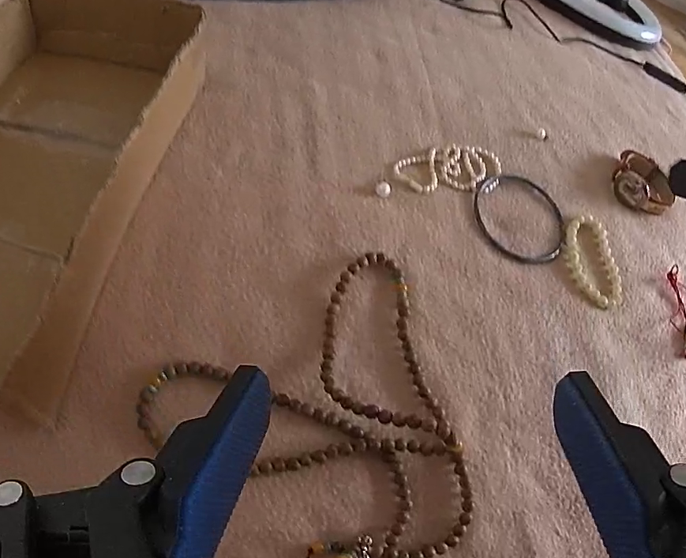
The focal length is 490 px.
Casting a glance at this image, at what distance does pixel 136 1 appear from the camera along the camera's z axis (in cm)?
27.1

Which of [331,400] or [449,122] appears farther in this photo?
[449,122]

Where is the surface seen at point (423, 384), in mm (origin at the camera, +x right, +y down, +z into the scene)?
(41, 55, 246)

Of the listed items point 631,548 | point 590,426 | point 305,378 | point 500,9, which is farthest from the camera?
point 500,9

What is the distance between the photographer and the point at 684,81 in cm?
51.6

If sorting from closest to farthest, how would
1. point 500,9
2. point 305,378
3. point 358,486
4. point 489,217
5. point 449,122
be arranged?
point 358,486
point 305,378
point 489,217
point 449,122
point 500,9

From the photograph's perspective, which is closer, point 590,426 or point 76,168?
point 590,426

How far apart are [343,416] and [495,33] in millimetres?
407

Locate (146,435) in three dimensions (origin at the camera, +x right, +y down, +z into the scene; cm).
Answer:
(-9.5, 7.4, 21.1)

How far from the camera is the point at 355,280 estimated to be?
0.271 m

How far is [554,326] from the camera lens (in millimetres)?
279

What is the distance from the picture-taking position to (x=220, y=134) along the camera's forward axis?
0.304 metres

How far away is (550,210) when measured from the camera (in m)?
0.325

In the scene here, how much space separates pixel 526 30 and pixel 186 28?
1.197 ft

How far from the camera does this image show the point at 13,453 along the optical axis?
192 mm

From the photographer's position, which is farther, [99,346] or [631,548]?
[99,346]

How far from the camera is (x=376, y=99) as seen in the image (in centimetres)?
34.7

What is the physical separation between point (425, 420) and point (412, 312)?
6.1 centimetres

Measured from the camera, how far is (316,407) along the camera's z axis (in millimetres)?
234

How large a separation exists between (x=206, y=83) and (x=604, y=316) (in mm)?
323

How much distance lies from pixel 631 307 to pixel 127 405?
320 mm

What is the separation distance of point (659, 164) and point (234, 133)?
0.380 metres

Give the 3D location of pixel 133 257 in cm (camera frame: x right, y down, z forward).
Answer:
(-11.7, -1.1, 25.3)
